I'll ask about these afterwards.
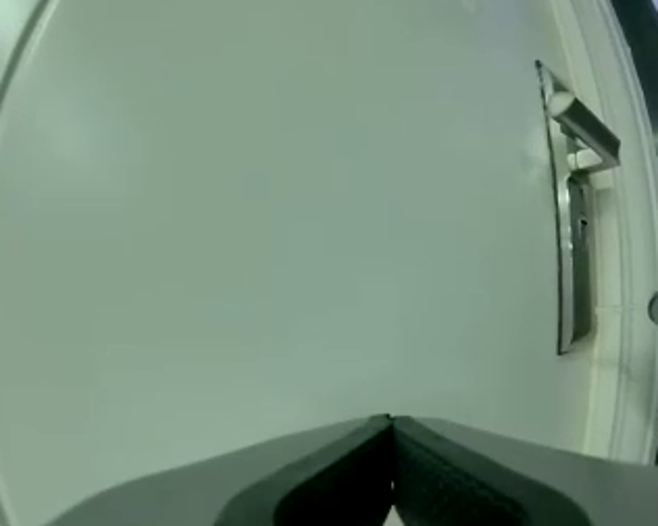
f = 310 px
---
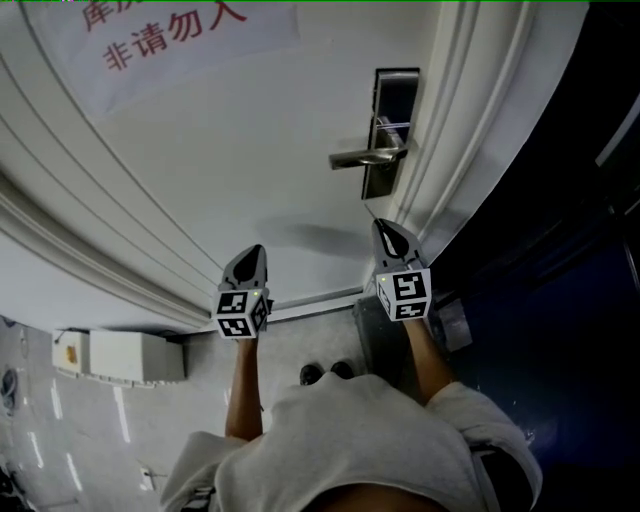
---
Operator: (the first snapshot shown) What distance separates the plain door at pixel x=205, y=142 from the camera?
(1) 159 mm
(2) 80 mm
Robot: (1)
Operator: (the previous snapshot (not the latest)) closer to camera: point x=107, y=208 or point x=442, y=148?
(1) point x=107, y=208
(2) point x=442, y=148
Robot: (1)
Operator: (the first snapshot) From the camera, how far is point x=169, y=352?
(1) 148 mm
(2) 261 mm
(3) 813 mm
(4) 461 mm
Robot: (1)
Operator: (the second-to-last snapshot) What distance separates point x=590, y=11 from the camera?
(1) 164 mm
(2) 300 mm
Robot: (2)
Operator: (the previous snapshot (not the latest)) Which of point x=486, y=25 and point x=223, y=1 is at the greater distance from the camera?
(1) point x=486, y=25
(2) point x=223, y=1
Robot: (1)
